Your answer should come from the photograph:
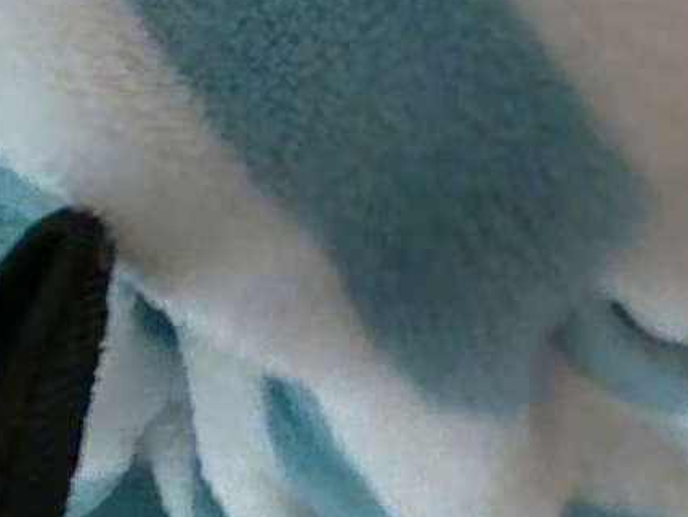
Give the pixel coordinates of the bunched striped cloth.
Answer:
(352,164)

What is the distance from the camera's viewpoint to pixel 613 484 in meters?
0.151

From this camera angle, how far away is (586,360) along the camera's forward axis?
0.464 feet

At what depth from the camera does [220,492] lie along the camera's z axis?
0.502 ft

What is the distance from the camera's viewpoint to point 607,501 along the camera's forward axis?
0.499ft

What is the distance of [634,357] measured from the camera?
141 millimetres
